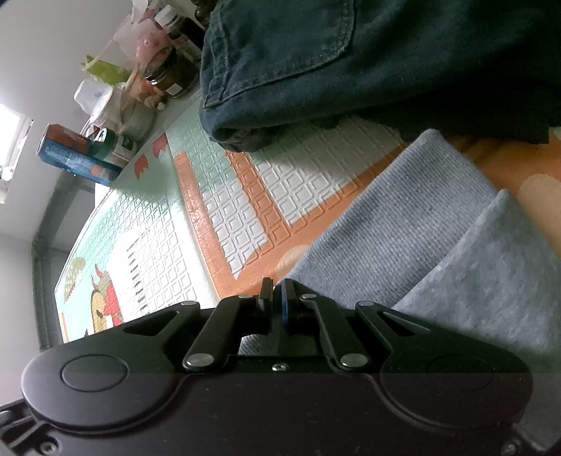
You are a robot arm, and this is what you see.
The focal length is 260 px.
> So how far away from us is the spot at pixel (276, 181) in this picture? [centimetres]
About 22.8 centimetres.
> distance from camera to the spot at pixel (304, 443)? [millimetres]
About 33 millimetres.
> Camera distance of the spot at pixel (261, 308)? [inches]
About 3.8 inches.
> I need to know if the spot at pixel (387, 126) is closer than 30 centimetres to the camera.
Yep.
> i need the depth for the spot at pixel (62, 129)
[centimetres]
About 30.6 centimetres.
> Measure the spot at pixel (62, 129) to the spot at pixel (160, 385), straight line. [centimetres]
About 45.7 centimetres.
